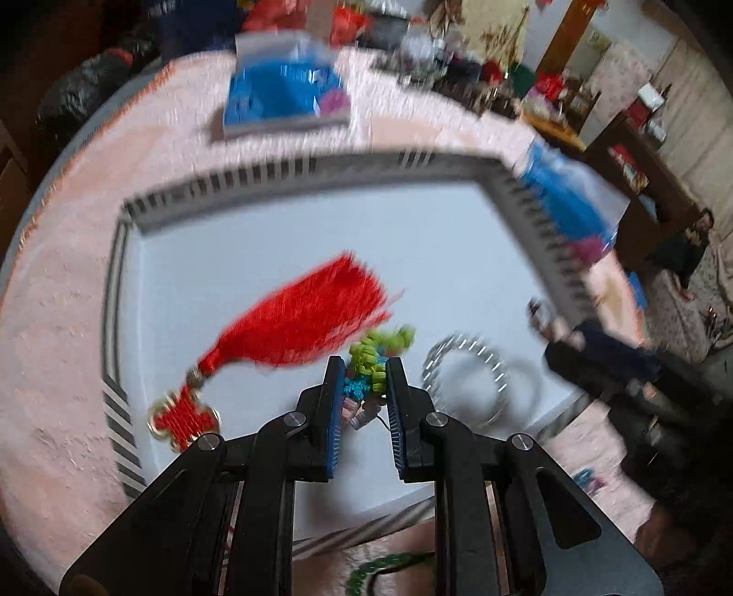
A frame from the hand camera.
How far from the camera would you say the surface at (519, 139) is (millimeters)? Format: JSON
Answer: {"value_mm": 349}
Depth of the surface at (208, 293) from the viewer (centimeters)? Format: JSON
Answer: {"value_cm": 16.1}
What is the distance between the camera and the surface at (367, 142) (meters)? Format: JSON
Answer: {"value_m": 0.255}
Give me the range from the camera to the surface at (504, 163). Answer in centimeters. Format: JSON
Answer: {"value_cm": 22.6}
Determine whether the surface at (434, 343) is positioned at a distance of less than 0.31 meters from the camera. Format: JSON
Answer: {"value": true}
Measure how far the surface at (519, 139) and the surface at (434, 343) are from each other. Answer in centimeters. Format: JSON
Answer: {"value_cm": 39.3}
